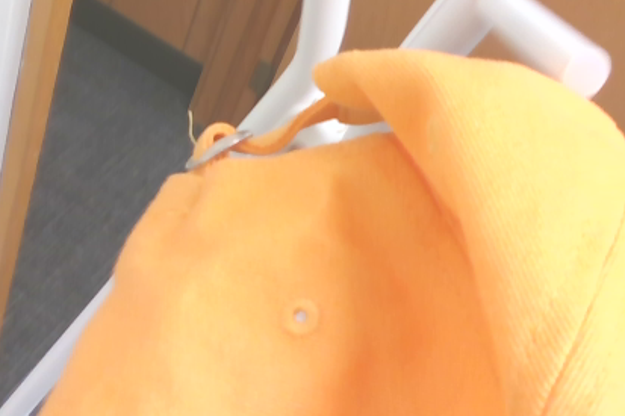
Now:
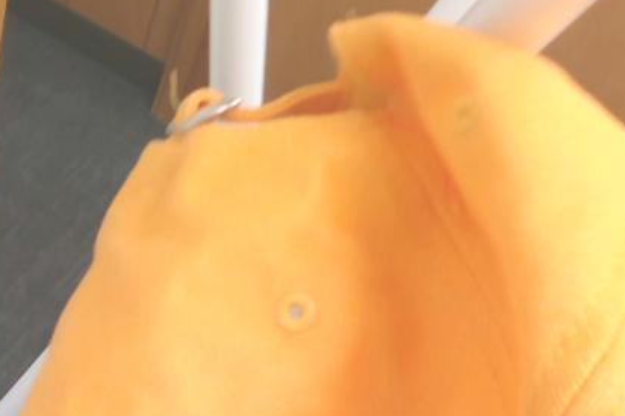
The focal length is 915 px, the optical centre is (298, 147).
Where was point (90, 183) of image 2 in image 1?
[126, 181]
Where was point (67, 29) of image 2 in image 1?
[108, 32]
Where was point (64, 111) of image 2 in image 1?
[103, 110]
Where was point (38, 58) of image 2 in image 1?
[79, 59]
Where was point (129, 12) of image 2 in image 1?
[169, 16]
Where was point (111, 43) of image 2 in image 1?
[150, 46]
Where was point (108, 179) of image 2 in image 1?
[144, 177]
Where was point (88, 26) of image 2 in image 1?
[128, 29]
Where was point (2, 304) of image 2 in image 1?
[40, 293]
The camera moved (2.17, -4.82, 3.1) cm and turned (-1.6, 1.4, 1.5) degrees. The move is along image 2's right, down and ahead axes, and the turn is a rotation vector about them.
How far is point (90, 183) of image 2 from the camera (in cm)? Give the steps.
In image 1: (126, 181)
Lens distortion: small
With the camera's turn undone = (126, 181) rotated by (1.6, -1.4, -1.5) degrees = (103, 160)
Parallax in y = 160 − 183 = -23 px
Pixels from centre = 160 − 147 = 13 px
Depth = (focal length × move down − pixels from centre × move ahead) / parallax = (915 × (-4.82) − 13 × 3.1) / (-23) = (-4410.3 − 40.3) / (-23) = -4450.6 / (-23) = 193.5 cm
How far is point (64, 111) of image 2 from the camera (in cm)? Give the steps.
In image 1: (103, 110)
Lens distortion: small
With the camera's turn undone = (103, 110) rotated by (1.6, -1.4, -1.5) degrees = (78, 90)
Parallax in y = 90 − 111 = -21 px
Pixels from centre = 90 − 147 = -57 px
Depth = (focal length × move down − pixels from centre × move ahead) / parallax = (915 × (-4.82) − (-57) × 3.1) / (-21) = (-4410.3 − (-176.7)) / (-21) = -4233.6 / (-21) = 201.6 cm
